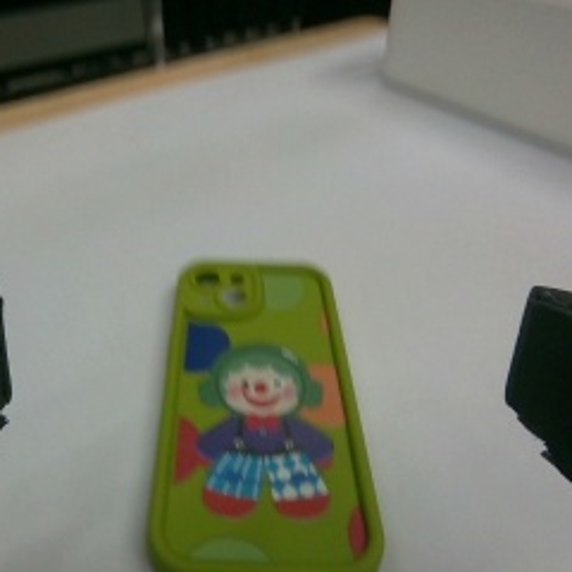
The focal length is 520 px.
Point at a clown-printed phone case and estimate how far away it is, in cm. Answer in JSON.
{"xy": [263, 504], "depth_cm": 17.2}
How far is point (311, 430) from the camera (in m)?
0.193
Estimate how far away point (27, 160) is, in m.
0.373
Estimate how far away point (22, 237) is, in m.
0.303
